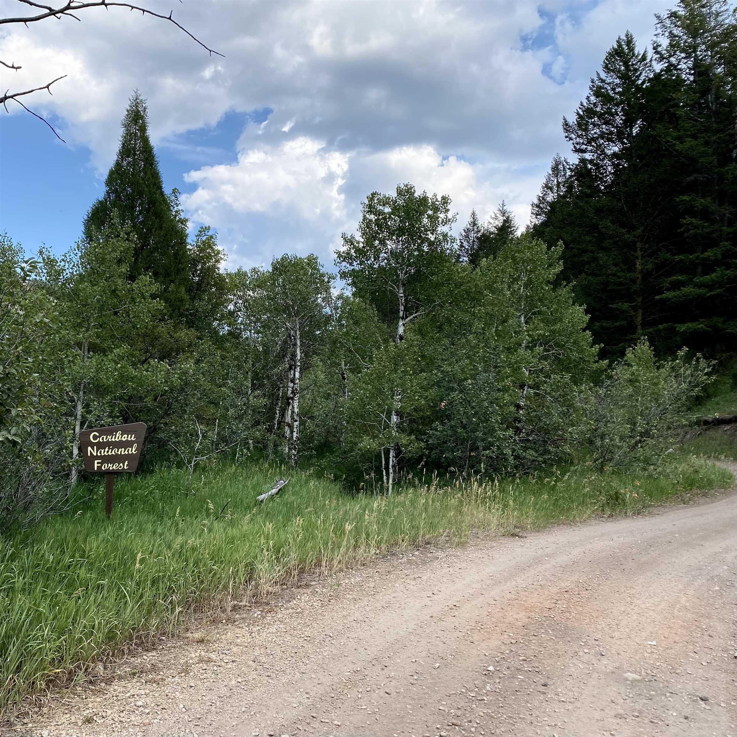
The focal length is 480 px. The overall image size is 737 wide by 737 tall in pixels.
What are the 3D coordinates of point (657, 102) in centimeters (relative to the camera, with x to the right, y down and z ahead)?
(1714, -1580, 2875)

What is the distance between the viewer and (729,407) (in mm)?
21953

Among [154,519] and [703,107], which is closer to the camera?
[154,519]

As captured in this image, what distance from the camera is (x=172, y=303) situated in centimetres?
1994

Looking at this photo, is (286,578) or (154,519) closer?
(286,578)

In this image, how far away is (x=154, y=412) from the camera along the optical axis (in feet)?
46.2

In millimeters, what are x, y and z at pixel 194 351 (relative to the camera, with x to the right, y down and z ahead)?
(-5713, -553, 15938)

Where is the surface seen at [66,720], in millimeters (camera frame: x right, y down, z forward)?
(-1853, 2159, 2967)

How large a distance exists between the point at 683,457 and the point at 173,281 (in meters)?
20.8

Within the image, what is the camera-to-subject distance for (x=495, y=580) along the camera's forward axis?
5480 mm

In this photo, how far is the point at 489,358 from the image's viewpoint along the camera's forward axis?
12.4m

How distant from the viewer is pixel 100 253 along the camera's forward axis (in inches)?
416

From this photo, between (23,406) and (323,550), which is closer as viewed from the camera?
(23,406)

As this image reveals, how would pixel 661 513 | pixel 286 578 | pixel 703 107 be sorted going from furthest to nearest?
pixel 703 107 > pixel 661 513 > pixel 286 578

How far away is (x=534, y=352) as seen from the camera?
14.5 meters

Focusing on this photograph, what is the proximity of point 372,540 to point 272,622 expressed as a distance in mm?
2260

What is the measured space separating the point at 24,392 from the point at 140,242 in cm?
1746

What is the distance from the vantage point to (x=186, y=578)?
181 inches

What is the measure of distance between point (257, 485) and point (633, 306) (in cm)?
2596

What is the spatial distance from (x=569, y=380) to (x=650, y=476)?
331cm

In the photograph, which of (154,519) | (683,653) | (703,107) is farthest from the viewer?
(703,107)

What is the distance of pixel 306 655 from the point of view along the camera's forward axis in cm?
381

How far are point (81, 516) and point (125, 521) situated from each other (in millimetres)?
1376
